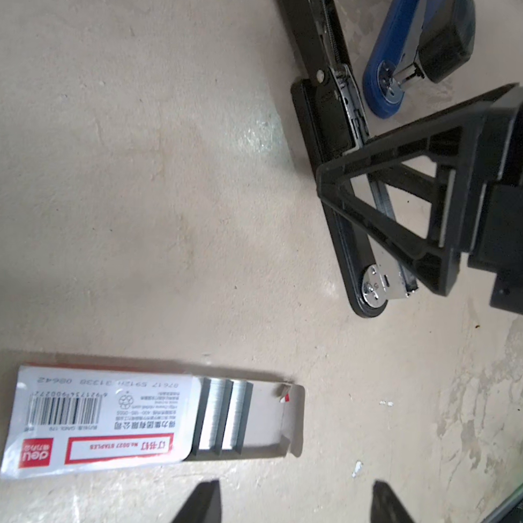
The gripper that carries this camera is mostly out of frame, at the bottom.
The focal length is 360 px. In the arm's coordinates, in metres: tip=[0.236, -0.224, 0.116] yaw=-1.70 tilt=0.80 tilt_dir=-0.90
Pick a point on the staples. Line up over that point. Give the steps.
Staples: pixel (214, 421)
Where the gripper would land: (172, 425)
Error right in the image ≈ 0.024 m
Error up in the image ≈ -0.003 m
Image right, in the arm's axes = (cos(yaw), sin(yaw)) = (cos(-1.70), sin(-1.70)) = (-0.129, -0.992)
Image up, in the arm's axes = (-sin(yaw), cos(yaw)) = (0.992, -0.129)
Move = error right × image right + error up × image up = 0.024 × (-0.129, -0.992) + (-0.003) × (0.992, -0.129) = (-0.006, -0.023) m
Target = tip + move = (0.236, -0.224) + (-0.006, -0.023) = (0.230, -0.247) m
Distance to move = √((-0.006)² + (-0.023)²) = 0.024 m
Lined up before moving (within 0.02 m)? 0.024 ≥ 0.02, so no
